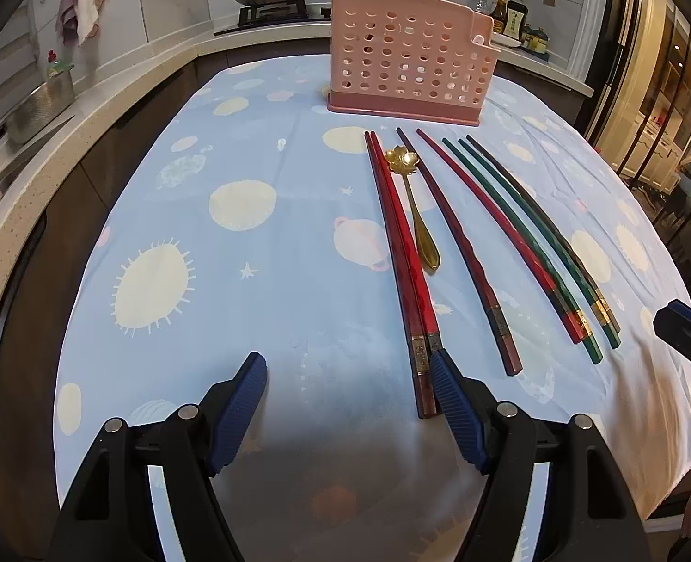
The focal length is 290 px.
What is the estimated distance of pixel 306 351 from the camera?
133 millimetres

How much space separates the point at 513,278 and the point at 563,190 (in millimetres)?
165

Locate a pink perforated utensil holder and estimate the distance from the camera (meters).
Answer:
[411, 65], 0.222 meters

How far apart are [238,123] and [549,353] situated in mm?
338

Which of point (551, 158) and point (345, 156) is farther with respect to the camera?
point (551, 158)

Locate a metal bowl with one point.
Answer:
[41,107]

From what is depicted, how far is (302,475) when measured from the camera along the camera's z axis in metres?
0.10

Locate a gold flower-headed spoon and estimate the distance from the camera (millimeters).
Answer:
(415, 204), 190 millimeters

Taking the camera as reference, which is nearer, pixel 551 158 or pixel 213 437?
pixel 213 437

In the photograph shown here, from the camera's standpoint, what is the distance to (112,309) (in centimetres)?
13.8

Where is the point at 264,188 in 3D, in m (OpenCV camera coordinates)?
(-0.060, -0.068, 0.195)

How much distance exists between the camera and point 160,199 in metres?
0.19

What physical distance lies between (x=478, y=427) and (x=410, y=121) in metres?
0.29

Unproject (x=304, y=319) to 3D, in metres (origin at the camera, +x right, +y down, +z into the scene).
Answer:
(-0.021, 0.019, 0.142)

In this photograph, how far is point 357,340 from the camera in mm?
137

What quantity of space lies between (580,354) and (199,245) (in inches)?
10.05

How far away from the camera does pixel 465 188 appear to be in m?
0.21

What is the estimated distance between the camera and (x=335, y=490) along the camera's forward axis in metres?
0.10

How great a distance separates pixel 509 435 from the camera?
0.06 m

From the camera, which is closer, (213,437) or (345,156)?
(213,437)
